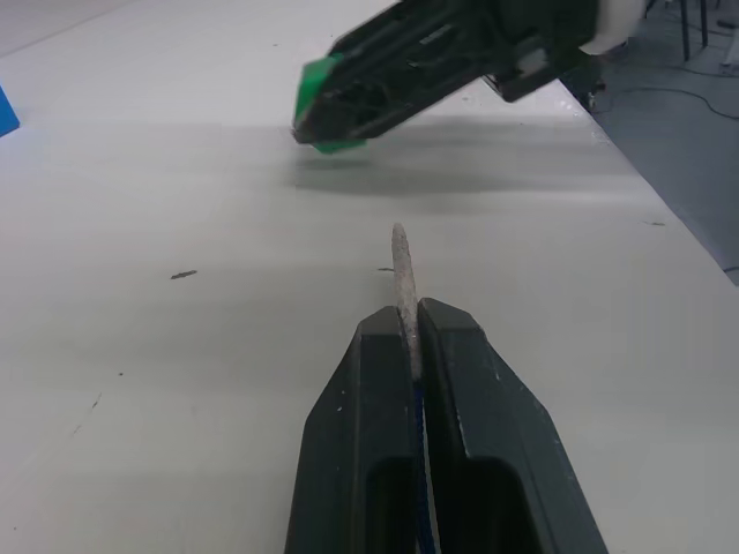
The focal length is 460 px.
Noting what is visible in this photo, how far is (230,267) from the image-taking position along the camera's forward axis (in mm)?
141

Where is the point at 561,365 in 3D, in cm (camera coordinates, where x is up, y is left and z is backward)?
(-2.2, -4.7, -11.1)

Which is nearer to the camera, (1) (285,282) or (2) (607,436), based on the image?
(2) (607,436)

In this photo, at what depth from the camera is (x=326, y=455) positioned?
0.061 metres

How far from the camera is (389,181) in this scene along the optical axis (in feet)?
0.581

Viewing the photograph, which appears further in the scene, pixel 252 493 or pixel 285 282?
pixel 285 282

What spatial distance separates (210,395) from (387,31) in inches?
5.02

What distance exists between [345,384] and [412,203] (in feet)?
0.351

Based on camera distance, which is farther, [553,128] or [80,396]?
[553,128]

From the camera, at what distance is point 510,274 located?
13.7 centimetres

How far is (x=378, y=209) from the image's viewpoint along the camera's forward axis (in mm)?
162

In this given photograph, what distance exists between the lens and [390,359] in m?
0.071

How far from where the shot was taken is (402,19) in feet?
0.503

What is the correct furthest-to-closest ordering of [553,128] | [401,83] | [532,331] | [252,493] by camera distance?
[553,128] → [401,83] → [532,331] → [252,493]

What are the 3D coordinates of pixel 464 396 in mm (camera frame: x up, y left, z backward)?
(-17, -14, -65)

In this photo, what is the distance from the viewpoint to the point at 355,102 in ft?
0.530

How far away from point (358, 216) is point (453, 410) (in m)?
0.105

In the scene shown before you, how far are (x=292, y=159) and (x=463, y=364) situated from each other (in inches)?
5.71

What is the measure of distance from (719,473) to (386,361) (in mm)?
77

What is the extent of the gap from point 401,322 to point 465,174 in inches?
4.46

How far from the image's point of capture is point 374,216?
0.522 ft

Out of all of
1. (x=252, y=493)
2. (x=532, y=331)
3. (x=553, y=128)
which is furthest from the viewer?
(x=553, y=128)

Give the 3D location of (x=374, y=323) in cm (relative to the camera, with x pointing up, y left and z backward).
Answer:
(-0.8, -0.1, -8.2)
